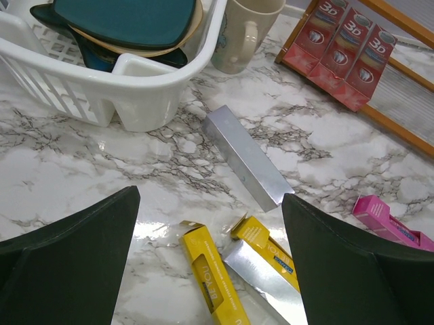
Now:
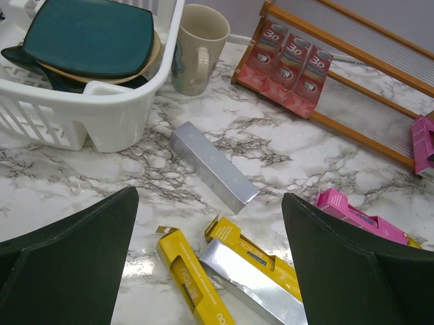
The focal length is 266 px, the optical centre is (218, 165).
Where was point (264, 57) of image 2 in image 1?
[318, 36]
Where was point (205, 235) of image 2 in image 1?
[230, 232]
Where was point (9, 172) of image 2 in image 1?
[35, 143]
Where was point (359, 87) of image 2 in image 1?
[421, 79]
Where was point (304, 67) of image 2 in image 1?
[362, 51]
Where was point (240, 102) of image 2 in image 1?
[282, 85]
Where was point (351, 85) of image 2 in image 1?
[412, 76]
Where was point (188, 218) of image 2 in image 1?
[214, 211]
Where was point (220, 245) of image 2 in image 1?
[246, 247]
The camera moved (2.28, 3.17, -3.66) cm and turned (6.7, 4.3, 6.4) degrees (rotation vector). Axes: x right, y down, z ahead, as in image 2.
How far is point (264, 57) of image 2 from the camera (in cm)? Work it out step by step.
In image 1: (318, 36)
Lens distortion: small
Without the rotation = (318, 36) rotated by (-6.7, -4.3, -6.4) degrees = (279, 66)
Disparity in x = 279 - 264 = 15 px
Pixels from centre = 279 - 218 = 61 px
Depth = (focal length * move right - pixels from centre * move ahead) / disparity = (266 * 2.28 - 61 * (-3.66)) / 15 = (606.48 - (-223.26)) / 15 = 829.74 / 15 = 55.3 cm
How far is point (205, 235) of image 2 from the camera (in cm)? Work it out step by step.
In image 1: (230, 232)
Lens distortion: small
Without the rotation = (230, 232) rotated by (-6.7, -4.3, -6.4) degrees = (220, 265)
Disparity in y = 265 - 235 = 30 px
Pixels from centre = 265 - 165 = 100 px
Depth = (focal length * move down - pixels from centre * move ahead) / disparity = (266 * 3.17 - 100 * (-3.66)) / 30 = (843.22 - (-366)) / 30 = 1209.22 / 30 = 40.3 cm
